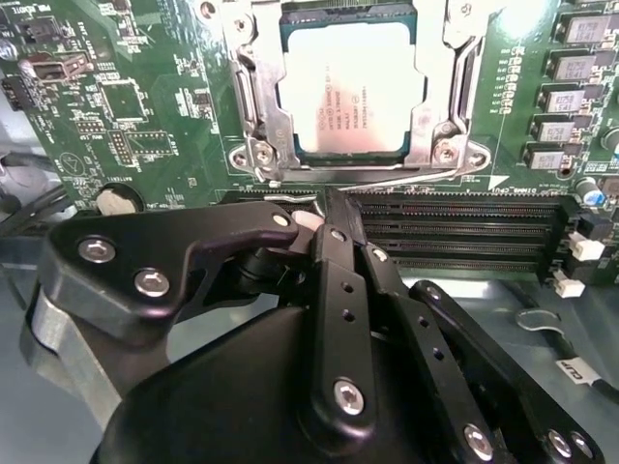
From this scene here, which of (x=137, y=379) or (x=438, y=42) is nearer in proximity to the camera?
(x=137, y=379)

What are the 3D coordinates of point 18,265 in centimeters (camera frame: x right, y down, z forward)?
(-17.0, 2.1, 22.3)

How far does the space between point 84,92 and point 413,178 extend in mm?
140

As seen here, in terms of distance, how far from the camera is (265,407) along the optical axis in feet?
0.202

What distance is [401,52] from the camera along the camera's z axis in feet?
0.398

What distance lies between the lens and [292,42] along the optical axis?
4.92 inches

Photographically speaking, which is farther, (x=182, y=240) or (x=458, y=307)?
(x=458, y=307)

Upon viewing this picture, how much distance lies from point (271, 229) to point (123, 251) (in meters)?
0.040

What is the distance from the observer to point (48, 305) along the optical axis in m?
0.067

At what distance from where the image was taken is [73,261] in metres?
0.065

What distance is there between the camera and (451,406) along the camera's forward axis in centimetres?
7.0

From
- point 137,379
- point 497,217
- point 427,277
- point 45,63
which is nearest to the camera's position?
point 137,379

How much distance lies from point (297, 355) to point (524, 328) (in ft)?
0.426

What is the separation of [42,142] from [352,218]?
150mm

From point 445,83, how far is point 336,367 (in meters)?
0.102

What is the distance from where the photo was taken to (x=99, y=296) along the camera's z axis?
0.064 meters

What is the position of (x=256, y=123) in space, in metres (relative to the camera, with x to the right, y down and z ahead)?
(-0.020, -0.041, 0.146)

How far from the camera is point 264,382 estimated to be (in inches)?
2.59

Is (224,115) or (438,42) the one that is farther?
(224,115)

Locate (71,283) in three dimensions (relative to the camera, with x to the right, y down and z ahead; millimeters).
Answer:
(-40, 9, 64)

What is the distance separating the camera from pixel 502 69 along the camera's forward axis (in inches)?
4.94

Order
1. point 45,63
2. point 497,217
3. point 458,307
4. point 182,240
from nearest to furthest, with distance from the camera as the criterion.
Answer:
point 182,240
point 458,307
point 45,63
point 497,217

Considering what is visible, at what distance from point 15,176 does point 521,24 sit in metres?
0.252
